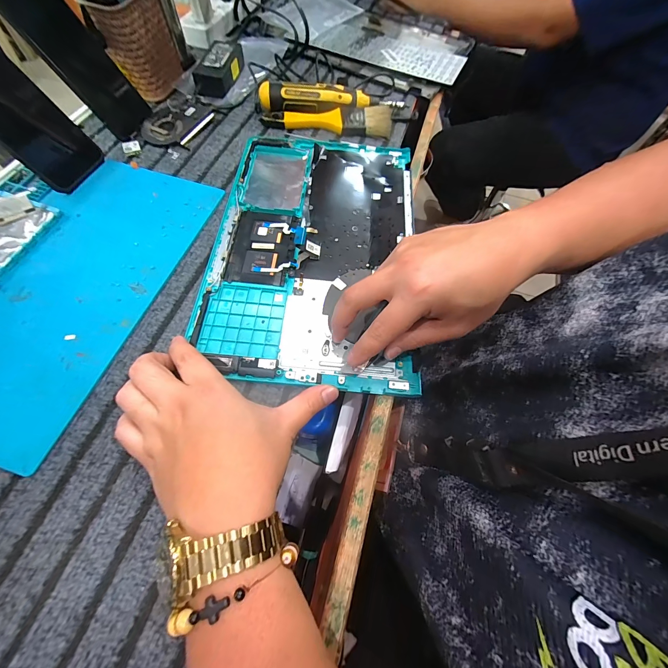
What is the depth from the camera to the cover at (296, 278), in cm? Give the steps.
Edge pixels: (302, 138), (302, 384)
True size across the view ≈ 29.0 cm
Size in the image = 384 − 138 = 246 px
Focal length ≈ 310 px
Depth = focal length × true size / size in the image = 310 × 29.0 / 246 = 36.5 cm
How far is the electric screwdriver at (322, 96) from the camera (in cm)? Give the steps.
Edge pixels: (258, 98), (372, 98)
True size across the view ≈ 16.9 cm
Size in the image = 372 − 258 = 114 px
Depth = focal length × true size / size in the image = 310 × 16.9 / 114 = 46.0 cm
